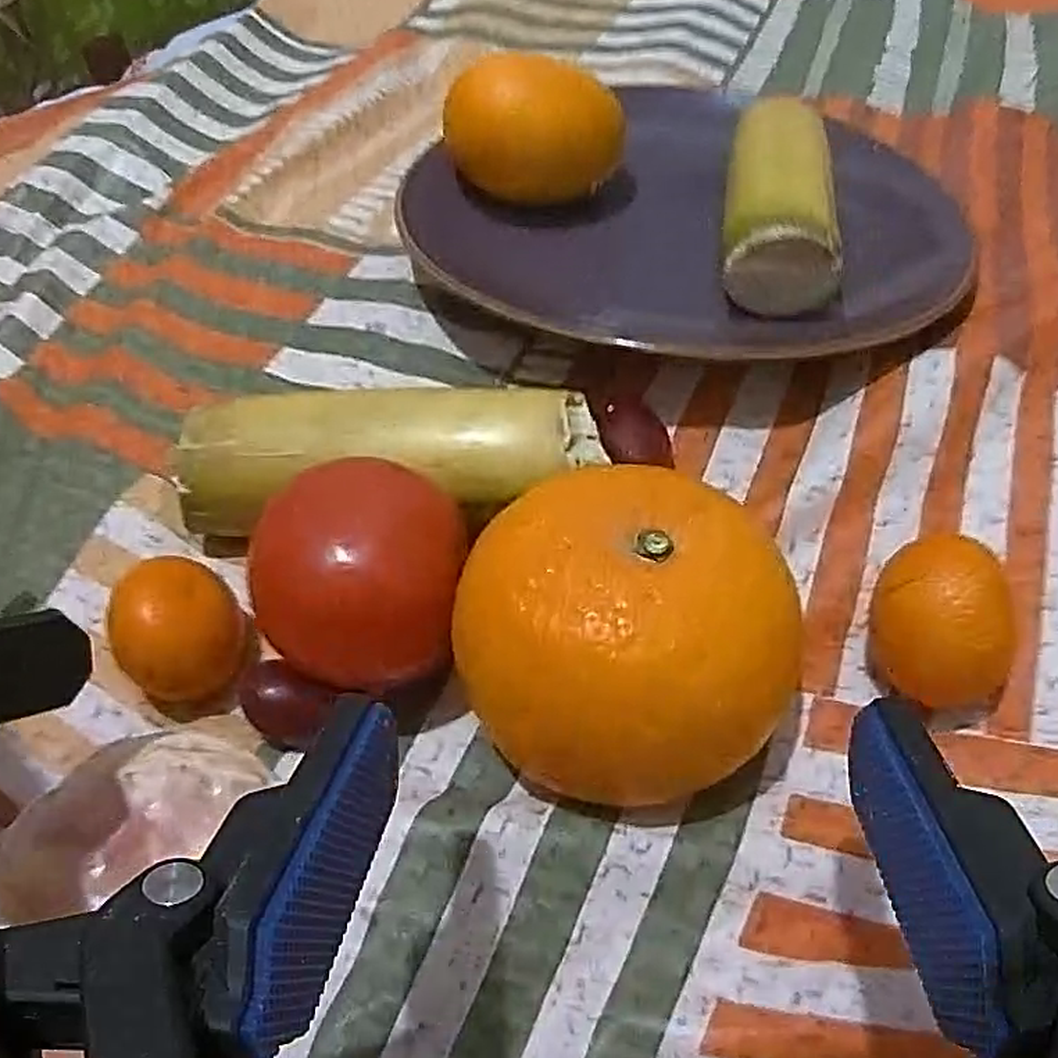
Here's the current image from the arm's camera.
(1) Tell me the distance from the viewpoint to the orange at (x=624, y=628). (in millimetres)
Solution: About 140mm from the camera.
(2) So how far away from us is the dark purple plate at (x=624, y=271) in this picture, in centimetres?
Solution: Depth: 26.4cm.
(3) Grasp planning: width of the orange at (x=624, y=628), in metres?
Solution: 0.062m, roughly.
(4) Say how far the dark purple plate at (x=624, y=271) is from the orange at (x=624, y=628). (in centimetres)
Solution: Somewhere around 15.5cm.
